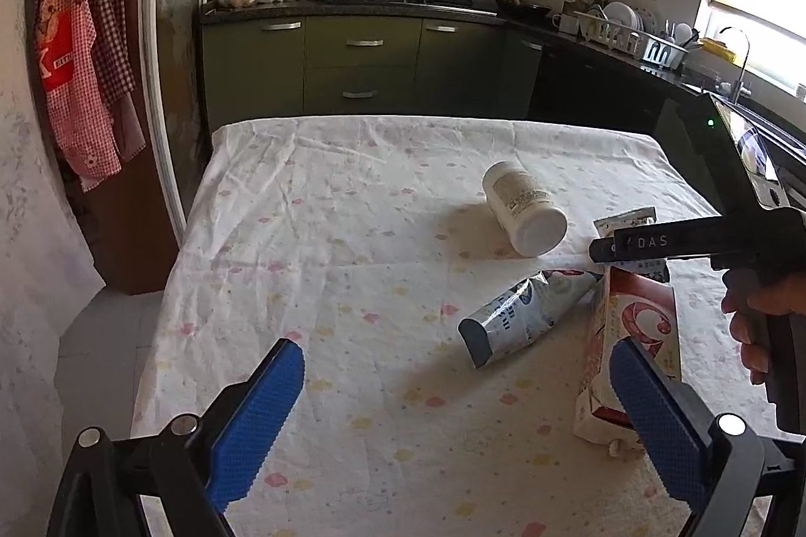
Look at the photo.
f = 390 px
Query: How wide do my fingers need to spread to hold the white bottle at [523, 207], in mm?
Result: Maybe 44 mm.
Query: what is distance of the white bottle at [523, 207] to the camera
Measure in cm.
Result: Close to 28.0 cm.
